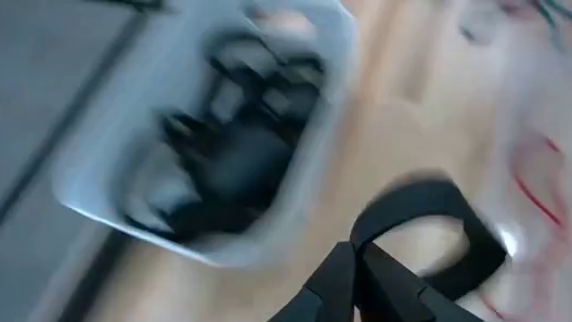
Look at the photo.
The planar move that aligns the end effector with the white basket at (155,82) is 14 cm to the left and 5 cm up.
The forward distance from the fingertips along the tool axis to the white basket is 18 cm.
